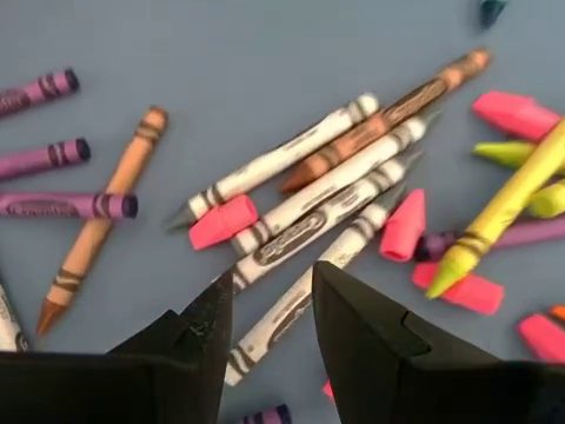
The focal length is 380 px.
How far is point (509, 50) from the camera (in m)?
0.145
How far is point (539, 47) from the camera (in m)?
0.144
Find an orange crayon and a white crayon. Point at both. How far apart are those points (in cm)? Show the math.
Orange crayon: at (473, 63), depth ≈ 13.8 cm
White crayon: at (274, 324), depth ≈ 12.6 cm
Difference across the image ≈ 11.8 cm
Depth difference = 13.8 - 12.6 = 1.2 cm
Distance = √(difference across the image² + depth difference²) = √(11.8² + 1.2²) = 11.9 cm
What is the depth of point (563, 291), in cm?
12.5
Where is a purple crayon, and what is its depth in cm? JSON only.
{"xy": [54, 86], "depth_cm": 14.9}
